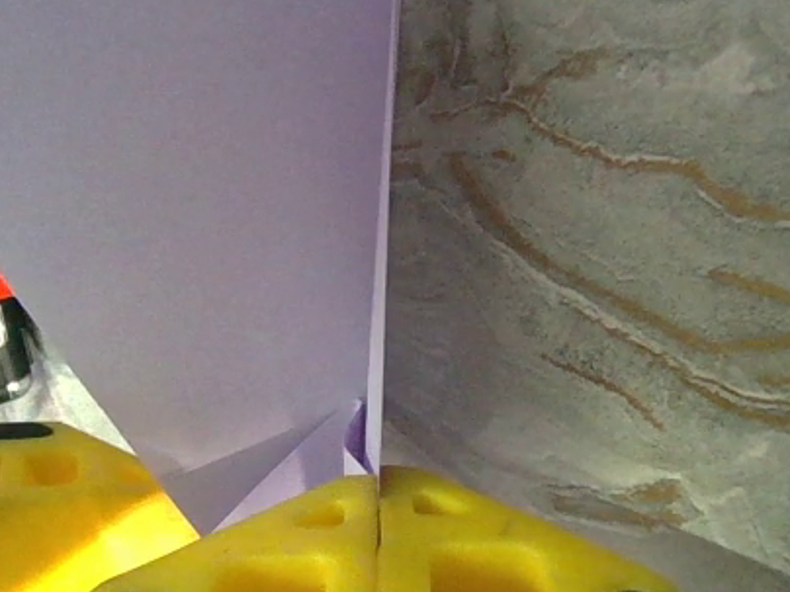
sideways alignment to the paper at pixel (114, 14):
32 millimeters to the left
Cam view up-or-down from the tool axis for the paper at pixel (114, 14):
up
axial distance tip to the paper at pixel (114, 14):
25 millimeters
